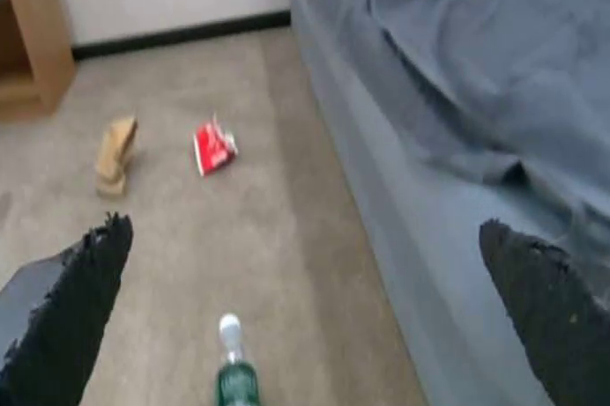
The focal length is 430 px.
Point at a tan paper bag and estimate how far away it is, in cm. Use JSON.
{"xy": [116, 153], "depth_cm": 99.4}
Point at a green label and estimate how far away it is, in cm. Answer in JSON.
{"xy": [238, 395], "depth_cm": 53.5}
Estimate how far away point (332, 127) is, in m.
1.01
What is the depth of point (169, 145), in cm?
114.0
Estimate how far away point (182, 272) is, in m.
0.80
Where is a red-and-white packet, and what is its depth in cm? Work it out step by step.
Pixel: (214, 146)
Edges: (195, 152), (234, 139)
Span in the image = √((234 - 195)² + (152 - 139)²) = 41 px
Real span ≈ 10.0 cm
Distance from the camera = focal length · real span / span in the image = 430 · 10.0 / 41 = 104.9 cm
